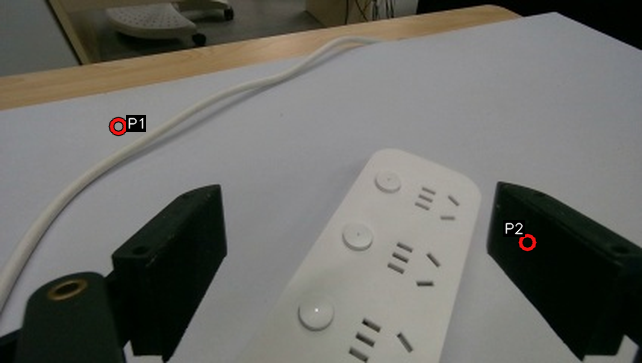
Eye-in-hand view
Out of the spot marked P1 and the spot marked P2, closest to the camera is the spot marked P2.
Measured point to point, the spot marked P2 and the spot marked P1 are 26.8 cm apart.
